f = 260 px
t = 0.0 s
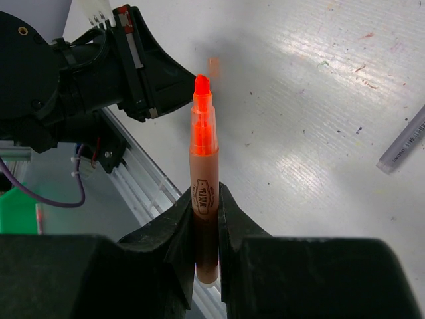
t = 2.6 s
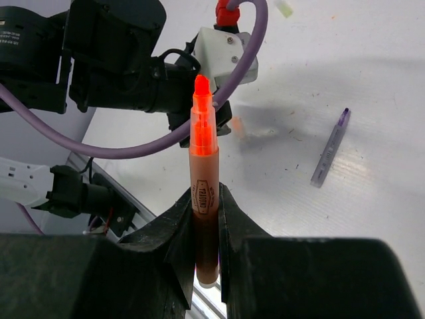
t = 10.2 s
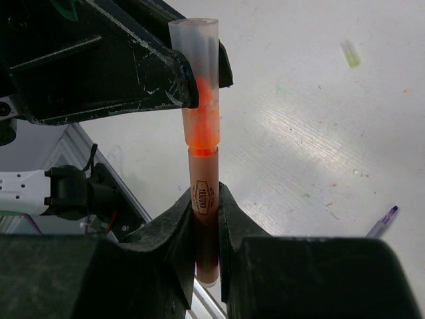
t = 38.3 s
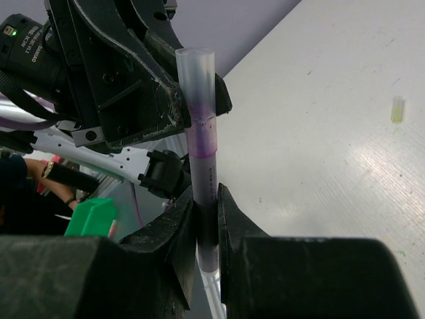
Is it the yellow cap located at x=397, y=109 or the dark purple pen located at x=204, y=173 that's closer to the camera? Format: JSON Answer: {"estimate": "dark purple pen"}
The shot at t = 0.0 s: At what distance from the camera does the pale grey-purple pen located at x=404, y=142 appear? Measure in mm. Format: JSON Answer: {"estimate_mm": 193}
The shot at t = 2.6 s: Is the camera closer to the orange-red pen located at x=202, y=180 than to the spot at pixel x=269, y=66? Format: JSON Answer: {"estimate": true}
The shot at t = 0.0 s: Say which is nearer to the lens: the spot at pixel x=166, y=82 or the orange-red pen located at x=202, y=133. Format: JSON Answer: {"estimate": "orange-red pen located at x=202, y=133"}
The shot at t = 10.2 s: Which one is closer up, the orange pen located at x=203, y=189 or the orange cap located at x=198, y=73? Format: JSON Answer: {"estimate": "orange cap"}
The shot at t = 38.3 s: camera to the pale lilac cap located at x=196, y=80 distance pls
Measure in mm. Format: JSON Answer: {"estimate_mm": 88}
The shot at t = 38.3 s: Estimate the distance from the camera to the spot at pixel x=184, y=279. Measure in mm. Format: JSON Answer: {"estimate_mm": 89}
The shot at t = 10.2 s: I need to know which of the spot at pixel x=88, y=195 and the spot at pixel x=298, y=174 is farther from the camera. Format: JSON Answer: {"estimate": "spot at pixel x=88, y=195"}
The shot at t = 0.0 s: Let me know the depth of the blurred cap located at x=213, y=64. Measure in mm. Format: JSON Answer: {"estimate_mm": 316}
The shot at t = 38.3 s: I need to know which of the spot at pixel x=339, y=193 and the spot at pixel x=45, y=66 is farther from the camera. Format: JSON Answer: {"estimate": "spot at pixel x=339, y=193"}
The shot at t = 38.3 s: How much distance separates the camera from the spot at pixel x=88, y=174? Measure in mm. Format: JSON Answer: {"estimate_mm": 1021}
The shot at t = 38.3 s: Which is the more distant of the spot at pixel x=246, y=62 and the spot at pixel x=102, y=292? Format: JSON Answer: {"estimate": "spot at pixel x=246, y=62"}
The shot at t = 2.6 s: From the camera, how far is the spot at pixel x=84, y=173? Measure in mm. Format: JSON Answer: {"estimate_mm": 697}
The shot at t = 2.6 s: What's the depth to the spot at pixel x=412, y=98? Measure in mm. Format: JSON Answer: {"estimate_mm": 285}
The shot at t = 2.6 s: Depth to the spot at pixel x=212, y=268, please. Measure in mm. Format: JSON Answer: {"estimate_mm": 117}
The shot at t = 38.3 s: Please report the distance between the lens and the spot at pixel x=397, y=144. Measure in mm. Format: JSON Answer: {"estimate_mm": 375}
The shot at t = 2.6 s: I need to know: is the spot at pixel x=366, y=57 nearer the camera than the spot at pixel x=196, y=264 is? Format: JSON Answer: {"estimate": false}
